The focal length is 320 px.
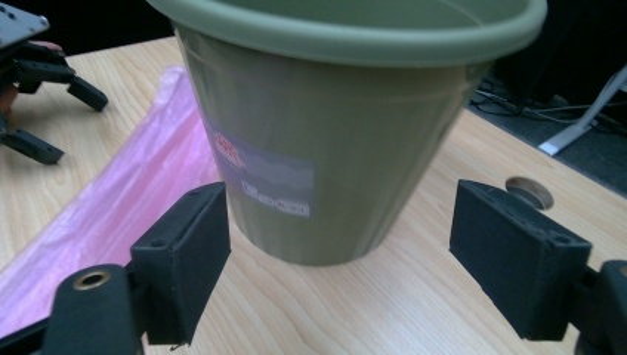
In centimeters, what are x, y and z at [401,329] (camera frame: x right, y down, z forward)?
(6.5, 11.1, 23.4)

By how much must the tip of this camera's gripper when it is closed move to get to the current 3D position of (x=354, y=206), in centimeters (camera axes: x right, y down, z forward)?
(1.7, 1.1, 8.9)

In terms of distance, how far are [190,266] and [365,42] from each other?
93mm

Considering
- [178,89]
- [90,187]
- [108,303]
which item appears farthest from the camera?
[178,89]

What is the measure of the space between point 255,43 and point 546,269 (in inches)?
4.32

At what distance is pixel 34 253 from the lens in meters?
0.253

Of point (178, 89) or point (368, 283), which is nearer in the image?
point (368, 283)

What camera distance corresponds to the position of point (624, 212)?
1.109ft

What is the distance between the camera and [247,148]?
0.576 ft

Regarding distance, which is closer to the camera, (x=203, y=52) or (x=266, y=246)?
(x=203, y=52)

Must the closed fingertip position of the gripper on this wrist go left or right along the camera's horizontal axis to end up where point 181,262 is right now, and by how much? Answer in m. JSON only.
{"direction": "left", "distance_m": 0.035}

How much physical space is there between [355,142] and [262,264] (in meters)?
0.150

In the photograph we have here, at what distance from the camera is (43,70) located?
0.334 metres

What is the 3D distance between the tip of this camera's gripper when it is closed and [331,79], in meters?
0.049

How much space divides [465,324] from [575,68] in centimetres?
180.8

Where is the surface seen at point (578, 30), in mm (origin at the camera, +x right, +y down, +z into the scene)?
(1072, -593, 1287)

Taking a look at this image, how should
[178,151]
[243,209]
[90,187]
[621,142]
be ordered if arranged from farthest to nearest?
[621,142]
[178,151]
[90,187]
[243,209]

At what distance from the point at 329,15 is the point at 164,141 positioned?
0.208 metres

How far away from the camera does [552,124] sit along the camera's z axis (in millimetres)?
1642

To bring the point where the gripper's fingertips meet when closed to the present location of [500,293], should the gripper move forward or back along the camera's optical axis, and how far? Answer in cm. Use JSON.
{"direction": "back", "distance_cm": 3.8}

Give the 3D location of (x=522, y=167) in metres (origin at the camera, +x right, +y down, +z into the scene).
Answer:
(0.246, -0.011, 0.375)

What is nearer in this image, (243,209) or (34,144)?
(243,209)

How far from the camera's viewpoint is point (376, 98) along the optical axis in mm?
137

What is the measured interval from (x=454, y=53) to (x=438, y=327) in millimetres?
198

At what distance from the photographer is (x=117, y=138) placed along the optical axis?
1.174 ft

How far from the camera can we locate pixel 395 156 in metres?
0.171

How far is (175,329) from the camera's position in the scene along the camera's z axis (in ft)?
0.214
